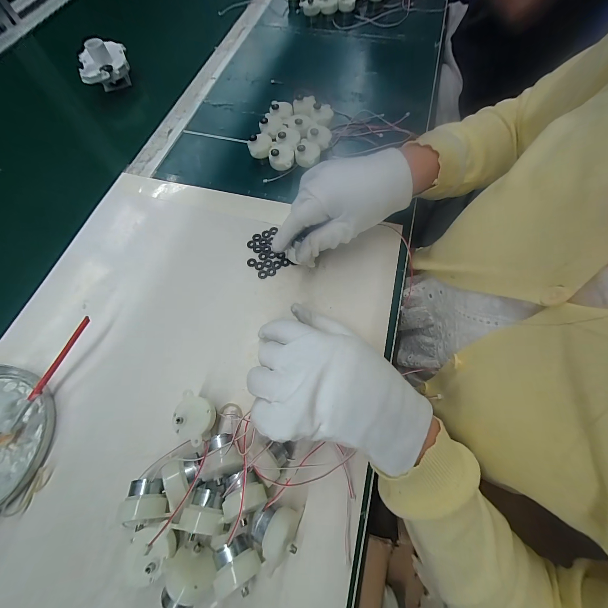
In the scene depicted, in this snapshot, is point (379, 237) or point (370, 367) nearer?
point (370, 367)

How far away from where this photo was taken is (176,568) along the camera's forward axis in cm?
18.1

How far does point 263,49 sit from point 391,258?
472 millimetres

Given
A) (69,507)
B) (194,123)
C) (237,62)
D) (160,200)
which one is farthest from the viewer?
(237,62)

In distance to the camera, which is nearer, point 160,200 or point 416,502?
point 416,502

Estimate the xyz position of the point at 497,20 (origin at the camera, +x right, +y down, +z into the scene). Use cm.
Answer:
(42.9, -62.7, 58.5)

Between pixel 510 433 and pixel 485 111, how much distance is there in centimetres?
33.6

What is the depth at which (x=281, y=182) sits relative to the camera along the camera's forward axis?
0.347 meters

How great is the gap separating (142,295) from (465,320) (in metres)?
0.318

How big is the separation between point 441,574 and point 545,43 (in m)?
0.961

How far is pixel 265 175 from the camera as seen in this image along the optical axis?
348 millimetres

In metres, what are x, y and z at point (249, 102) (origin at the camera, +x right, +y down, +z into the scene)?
(-0.085, -0.315, 0.413)

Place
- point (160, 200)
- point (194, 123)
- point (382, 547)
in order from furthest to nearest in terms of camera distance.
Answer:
1. point (194, 123)
2. point (160, 200)
3. point (382, 547)

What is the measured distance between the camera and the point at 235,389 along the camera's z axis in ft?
0.824

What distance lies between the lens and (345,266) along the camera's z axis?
0.300m

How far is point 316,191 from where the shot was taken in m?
0.248

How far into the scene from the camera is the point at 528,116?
0.266m

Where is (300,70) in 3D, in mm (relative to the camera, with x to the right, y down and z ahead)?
(-6, -396, 447)

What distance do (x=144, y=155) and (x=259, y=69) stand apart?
25.1 cm

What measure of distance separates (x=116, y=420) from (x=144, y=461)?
50 mm

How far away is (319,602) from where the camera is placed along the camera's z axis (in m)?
0.196

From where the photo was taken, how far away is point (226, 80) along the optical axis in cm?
43.7

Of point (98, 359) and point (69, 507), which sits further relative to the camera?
point (98, 359)
